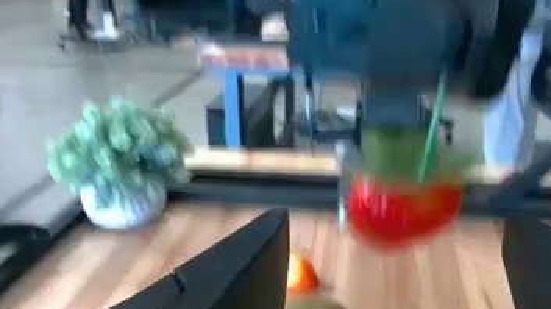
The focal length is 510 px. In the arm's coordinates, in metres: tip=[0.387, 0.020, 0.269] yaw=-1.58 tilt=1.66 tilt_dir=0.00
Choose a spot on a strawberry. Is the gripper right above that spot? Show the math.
Strawberry: at (403, 205)
Spot straight below the gripper: (399, 243)
Error right in the image ≈ 0.000 m
Error up in the image ≈ -0.001 m
Image right, in the arm's axes = (cos(yaw), sin(yaw)) = (cos(-1.58), sin(-1.58)) = (-0.009, -1.000)
Image up, in the arm's axes = (-sin(yaw), cos(yaw)) = (1.000, -0.009)
Move = error right · image right + error up · image up = 0.000 · (-0.009, -1.000) + (-0.001) · (1.000, -0.009) = (-0.001, 0.000) m
Goal = tip + move = (0.387, 0.020) + (-0.001, 0.000) = (0.386, 0.020) m
Distance to move = √((-0.001)² + 0.000²) = 0.001 m
Lined up (within 0.02 m)? 0.001 < 0.02, so yes
